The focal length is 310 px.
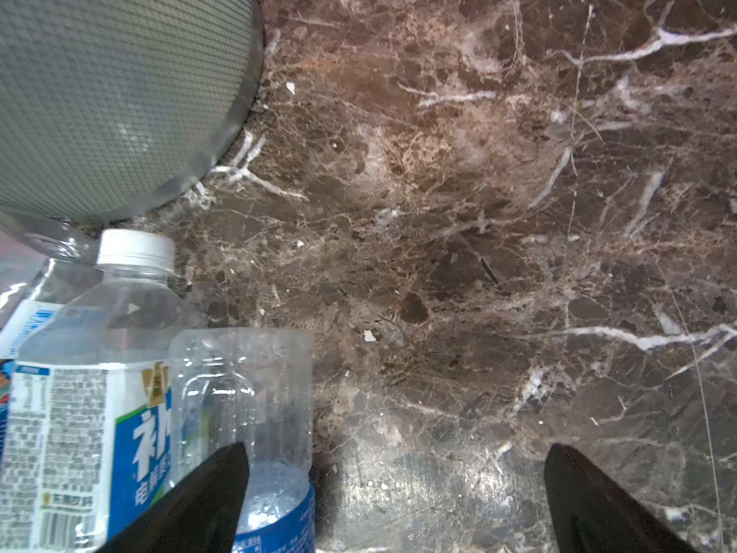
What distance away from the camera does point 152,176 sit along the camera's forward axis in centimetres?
19.7

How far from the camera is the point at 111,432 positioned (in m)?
0.13

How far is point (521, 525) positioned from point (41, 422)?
22.8 centimetres

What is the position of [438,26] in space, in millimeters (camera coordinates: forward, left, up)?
(201, -46, 151)

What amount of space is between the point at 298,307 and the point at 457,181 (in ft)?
0.40

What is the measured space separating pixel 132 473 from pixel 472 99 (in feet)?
0.81

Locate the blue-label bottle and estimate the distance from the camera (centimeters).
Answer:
(289, 532), 13.0 centimeters

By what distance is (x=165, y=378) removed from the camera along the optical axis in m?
0.15

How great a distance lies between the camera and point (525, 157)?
0.18 meters

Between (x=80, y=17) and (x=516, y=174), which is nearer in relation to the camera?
(x=80, y=17)

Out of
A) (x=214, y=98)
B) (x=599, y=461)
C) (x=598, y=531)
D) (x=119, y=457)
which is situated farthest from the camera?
(x=214, y=98)

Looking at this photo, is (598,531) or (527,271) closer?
(598,531)

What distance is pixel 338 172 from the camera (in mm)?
199

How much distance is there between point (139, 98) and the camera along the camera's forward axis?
16.6 centimetres

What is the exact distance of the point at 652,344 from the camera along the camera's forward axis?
0.16 m

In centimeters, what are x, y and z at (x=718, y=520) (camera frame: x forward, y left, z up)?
(14.6, -18.7, -12.1)

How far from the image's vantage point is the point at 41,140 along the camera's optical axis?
15.4 centimetres

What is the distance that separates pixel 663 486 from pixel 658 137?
7.33 inches
